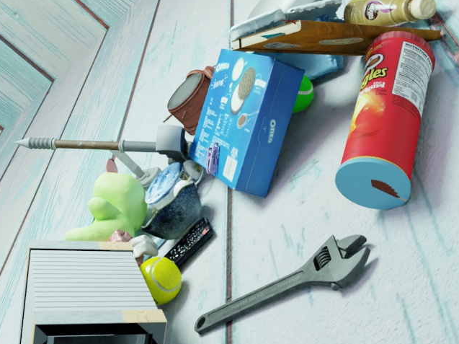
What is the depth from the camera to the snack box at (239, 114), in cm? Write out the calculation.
Opposite edges: (268, 56), (227, 186)
Physical size across the view: about 21.3 cm
Size in the image = sqrt((268 - 227)^2 + (186 - 56)^2) = 136 px
Focal length: about 660 px
Distance = focal length * physical size / size in the image = 660 * 21.3 / 136 = 103.4 cm
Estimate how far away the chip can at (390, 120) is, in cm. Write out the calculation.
Opposite edges: (403, 30), (367, 207)
Physical size across the view: about 21.2 cm
Size in the image = sqrt((403 - 367)^2 + (207 - 30)^2) = 181 px
Distance = focal length * physical size / size in the image = 660 * 21.2 / 181 = 77.3 cm
